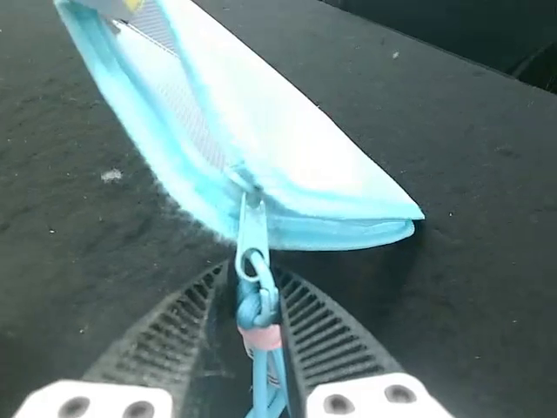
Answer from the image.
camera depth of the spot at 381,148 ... 30.1 cm
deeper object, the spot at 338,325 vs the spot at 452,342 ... the spot at 452,342
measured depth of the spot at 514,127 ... 32.4 cm
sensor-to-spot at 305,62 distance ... 38.4 cm
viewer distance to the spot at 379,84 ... 36.0 cm
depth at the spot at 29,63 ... 36.2 cm
